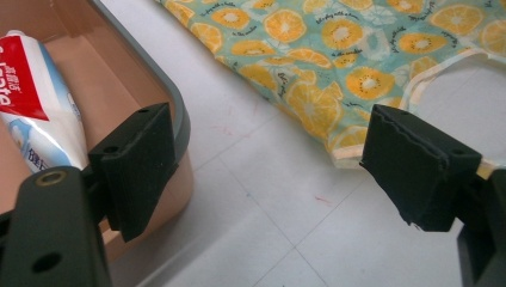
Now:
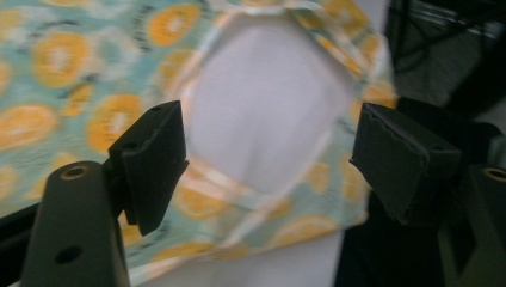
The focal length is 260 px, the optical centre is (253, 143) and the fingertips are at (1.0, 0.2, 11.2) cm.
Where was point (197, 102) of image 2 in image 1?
[425, 95]
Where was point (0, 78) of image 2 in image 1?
[302, 30]
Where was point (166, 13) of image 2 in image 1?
[416, 36]
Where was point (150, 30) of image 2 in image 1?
[401, 41]
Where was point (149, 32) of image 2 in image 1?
[400, 42]
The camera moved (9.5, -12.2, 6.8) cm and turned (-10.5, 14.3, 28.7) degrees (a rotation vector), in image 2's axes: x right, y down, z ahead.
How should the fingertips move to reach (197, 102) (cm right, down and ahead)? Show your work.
Same point in image 1: (425, 95)
Lens distortion: small
Without the rotation = (425, 95) rotated by (10.5, -14.3, -28.7) degrees = (303, -7)
Disparity in y = -7 − 102 = -109 px
Pixels from centre = -7 − 143 = -150 px
Depth = (focal length × move down − pixels from centre × move ahead) / disparity = (260 × (-12.2) − (-150) × 6.8) / (-109) = (-3172 − (-1020)) / (-109) = -2152 / (-109) = 19.7 cm
Right of the camera = (x − centre x) × depth / focal length = (197 − 253) × 19.7 / 260 = -4.2 cm
Down from the camera = (y − centre y) × depth / focal length = (102 − 143) × 19.7 / 260 = -3.1 cm
Offset = (right, down, depth) − fingertips = (-4.2, -3.1, 19.7) − (1.0, 0.2, 11.2) = (-5.2, -3.3, 8.5) cm
Would closing now pinch that exact spot? no
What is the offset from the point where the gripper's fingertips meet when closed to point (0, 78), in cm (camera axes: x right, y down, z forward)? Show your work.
Same point in image 1: (302, 30)
Lens distortion: small
Without the rotation = (302, 30) rotated by (10.5, -14.3, -28.7) degrees = (160, -27)
Disparity in x = 160 − 0 = 160 px
Pixels from centre = 160 − 253 = -93 px
Depth = (focal length × move right − pixels from centre × move ahead) / disparity = (260 × 9.5 − (-93) × 6.8) / 160 = (2470 − (-632.4)) / 160 = 3102.4 / 160 = 19.4 cm
Right of the camera = (x − centre x) × depth / focal length = (0 − 253) × 19.4 / 260 = -18.9 cm
Down from the camera = (y − centre y) × depth / focal length = (78 − 143) × 19.4 / 260 = -4.8 cm
Offset = (right, down, depth) − fingertips = (-18.9, -4.8, 19.4) − (1.0, 0.2, 11.2) = (-19.9, -5.0, 8.2) cm
Would closing now pinch that exact spot? no
